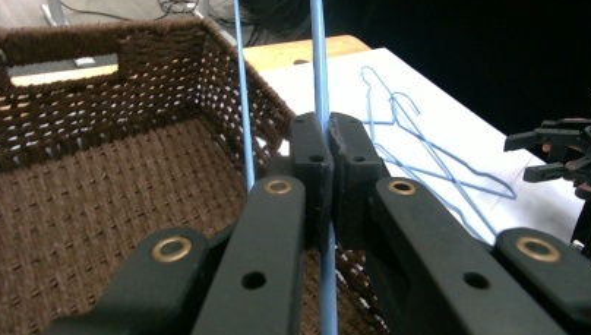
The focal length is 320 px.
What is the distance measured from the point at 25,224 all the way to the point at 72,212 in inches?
1.22

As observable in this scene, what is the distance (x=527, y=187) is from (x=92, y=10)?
1990 mm

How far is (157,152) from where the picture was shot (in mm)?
342

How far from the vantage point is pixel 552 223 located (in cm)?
47.7

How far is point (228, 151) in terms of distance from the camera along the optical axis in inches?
14.59

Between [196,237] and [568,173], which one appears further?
[568,173]

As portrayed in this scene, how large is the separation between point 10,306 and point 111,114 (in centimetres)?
19.0

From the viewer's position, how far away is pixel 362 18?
4.882 feet

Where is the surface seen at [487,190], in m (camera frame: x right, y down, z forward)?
(0.299, 0.036, 0.485)

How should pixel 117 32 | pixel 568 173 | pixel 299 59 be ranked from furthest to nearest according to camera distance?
1. pixel 299 59
2. pixel 568 173
3. pixel 117 32

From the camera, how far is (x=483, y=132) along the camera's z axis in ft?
2.011

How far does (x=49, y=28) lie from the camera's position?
0.809ft

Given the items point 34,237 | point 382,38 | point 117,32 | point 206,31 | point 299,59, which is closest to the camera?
point 34,237

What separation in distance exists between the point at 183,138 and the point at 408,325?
0.344 meters

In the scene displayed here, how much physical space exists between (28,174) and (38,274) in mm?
99

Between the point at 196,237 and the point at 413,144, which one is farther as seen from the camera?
the point at 413,144

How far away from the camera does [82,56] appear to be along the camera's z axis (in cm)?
27.2

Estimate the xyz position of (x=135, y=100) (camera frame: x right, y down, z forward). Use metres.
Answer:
(-0.171, -0.072, 0.341)

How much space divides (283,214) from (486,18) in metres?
1.315

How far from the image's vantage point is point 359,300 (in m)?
0.290

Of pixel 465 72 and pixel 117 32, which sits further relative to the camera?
pixel 465 72

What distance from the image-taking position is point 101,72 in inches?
12.71

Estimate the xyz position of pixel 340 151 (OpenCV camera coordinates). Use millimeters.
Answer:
(13, -5, 95)
